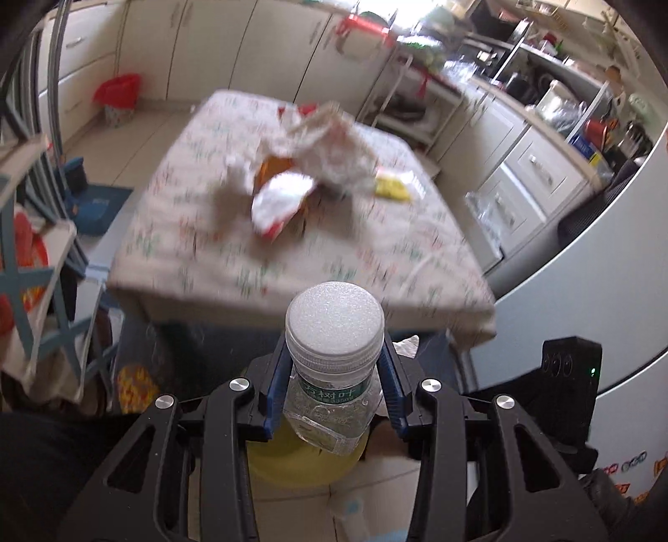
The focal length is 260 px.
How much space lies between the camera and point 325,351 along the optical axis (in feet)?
0.28

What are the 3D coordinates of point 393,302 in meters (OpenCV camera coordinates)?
(0.066, 0.033, 0.270)

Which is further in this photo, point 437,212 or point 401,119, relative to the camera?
point 401,119

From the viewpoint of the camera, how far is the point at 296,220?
28.8cm

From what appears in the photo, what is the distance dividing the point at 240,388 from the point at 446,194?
1235 mm

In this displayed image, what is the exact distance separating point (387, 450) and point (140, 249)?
530 mm

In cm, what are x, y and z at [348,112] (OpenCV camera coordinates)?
(8.9, -88.1, 122.9)

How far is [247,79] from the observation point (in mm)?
998

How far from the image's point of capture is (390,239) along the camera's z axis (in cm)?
33.5

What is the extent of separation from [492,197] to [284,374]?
1.05 meters

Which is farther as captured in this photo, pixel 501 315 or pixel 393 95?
pixel 393 95

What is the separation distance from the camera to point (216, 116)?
0.36 m

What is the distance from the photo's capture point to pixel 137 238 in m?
0.19

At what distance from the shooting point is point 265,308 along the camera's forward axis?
21.3cm

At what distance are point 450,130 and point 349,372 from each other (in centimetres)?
136.6

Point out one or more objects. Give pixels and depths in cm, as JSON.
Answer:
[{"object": "table", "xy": [355, 267], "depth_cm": 27.9}]

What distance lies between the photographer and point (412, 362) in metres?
0.09

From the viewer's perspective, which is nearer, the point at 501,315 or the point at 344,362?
the point at 344,362
